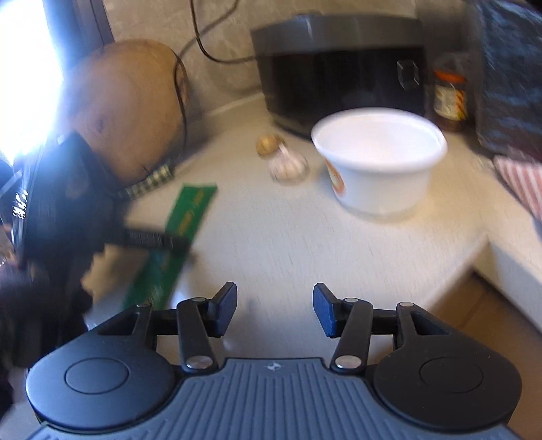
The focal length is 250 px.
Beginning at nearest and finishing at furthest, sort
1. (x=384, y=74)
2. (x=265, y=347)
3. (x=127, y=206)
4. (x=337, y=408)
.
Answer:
(x=337, y=408) < (x=265, y=347) < (x=384, y=74) < (x=127, y=206)

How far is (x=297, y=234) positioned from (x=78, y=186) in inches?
12.13

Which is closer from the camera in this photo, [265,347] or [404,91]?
[265,347]

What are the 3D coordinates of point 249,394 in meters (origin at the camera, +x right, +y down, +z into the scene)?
(-0.005, 0.037, 0.047)

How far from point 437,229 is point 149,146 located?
480 millimetres

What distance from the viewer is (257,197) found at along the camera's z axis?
33.7cm

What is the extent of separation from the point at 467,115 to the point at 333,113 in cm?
27.5

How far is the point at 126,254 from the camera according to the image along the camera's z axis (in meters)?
0.31

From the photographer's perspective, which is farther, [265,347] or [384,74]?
[384,74]

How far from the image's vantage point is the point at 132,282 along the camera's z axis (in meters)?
0.27

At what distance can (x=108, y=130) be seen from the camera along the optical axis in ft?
1.29

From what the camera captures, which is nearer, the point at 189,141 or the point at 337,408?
the point at 337,408

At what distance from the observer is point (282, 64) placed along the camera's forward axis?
35.3 cm

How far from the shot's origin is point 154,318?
81 mm

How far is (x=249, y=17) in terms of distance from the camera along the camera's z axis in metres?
0.46

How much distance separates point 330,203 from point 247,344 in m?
0.18

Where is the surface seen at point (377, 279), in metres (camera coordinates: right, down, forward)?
(0.090, 0.043, 0.204)

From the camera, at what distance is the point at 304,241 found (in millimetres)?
257

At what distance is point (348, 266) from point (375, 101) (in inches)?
9.57

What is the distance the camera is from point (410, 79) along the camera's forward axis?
289 mm

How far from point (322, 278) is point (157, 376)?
185 mm

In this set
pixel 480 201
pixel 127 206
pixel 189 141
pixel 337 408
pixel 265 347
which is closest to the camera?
pixel 337 408

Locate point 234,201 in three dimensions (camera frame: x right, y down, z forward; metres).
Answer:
(-0.055, -0.038, 0.342)
